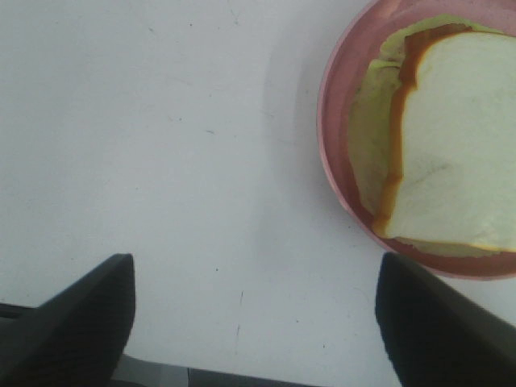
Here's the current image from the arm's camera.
In the pointing direction, the distance still to close between the jaws and the sandwich @ 443,136 is 5.2 inches.
The side offset from the fingertips to the sandwich @ 443,136 works out to 4.5 inches right.
In end-effector coordinates, the vertical delta from the gripper's pointing axis to the sandwich @ 443,136 is 0.3 inches up.
